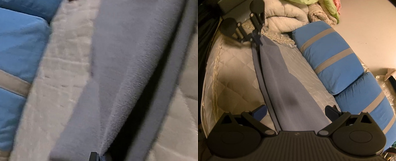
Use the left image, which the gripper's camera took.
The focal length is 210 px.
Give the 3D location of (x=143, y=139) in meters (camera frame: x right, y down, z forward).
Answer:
(0.038, 0.049, 0.170)

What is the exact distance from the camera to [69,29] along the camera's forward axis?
43.0cm

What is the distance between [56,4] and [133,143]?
49.1 centimetres

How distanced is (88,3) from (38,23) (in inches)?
6.87

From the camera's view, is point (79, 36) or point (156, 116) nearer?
point (156, 116)

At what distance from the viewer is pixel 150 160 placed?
0.167 metres

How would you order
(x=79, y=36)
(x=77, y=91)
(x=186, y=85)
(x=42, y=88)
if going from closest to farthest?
1. (x=186, y=85)
2. (x=77, y=91)
3. (x=79, y=36)
4. (x=42, y=88)

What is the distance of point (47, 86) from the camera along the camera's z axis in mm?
454

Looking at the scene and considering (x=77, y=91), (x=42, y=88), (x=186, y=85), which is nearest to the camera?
(x=186, y=85)

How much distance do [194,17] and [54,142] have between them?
294 mm

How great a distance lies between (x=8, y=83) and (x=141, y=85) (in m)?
0.436

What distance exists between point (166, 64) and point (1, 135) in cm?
46.7

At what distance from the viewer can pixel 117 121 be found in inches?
5.87

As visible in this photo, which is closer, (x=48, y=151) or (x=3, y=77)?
(x=48, y=151)

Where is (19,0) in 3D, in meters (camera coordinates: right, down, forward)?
(-0.215, -0.228, 0.520)

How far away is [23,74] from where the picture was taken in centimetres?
51.8

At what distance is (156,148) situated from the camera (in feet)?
0.551

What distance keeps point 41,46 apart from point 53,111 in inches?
8.61

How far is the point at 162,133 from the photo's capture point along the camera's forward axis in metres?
0.169

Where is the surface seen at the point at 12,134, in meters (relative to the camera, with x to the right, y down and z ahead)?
(-0.230, 0.139, 0.511)

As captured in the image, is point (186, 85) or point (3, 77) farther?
point (3, 77)

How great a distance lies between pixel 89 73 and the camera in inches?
12.12

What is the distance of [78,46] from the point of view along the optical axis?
376 mm
